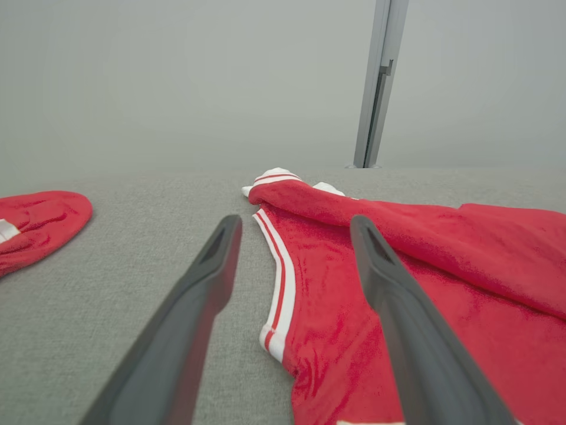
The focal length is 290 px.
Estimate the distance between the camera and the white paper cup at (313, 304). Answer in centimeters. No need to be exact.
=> can't see any white paper cup
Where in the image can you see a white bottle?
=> not in the image
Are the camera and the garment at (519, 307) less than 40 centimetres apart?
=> yep
